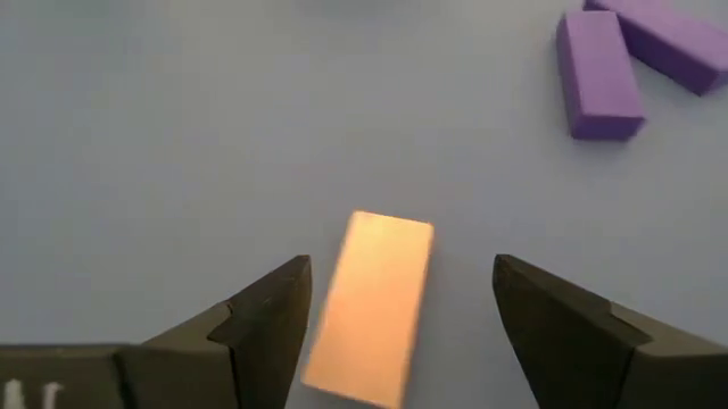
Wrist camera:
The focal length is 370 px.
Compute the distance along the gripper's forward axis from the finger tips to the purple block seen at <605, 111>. 0.058 m
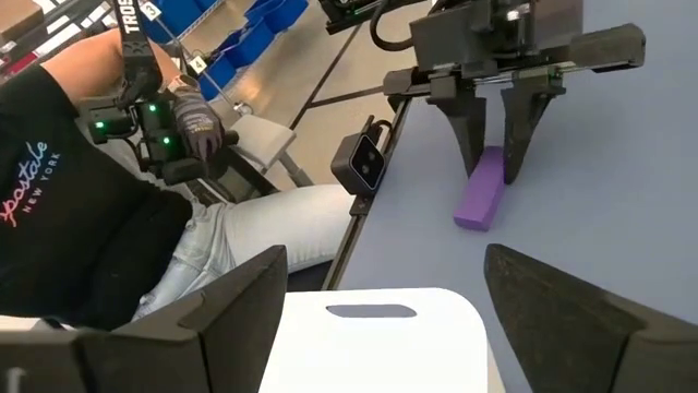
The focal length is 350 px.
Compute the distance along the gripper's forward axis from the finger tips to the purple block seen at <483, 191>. 0.164 m
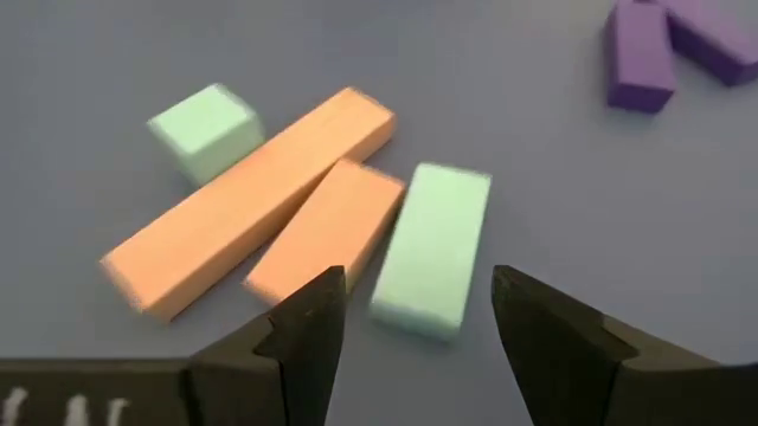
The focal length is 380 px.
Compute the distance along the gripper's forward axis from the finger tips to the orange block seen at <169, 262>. 0.021 m
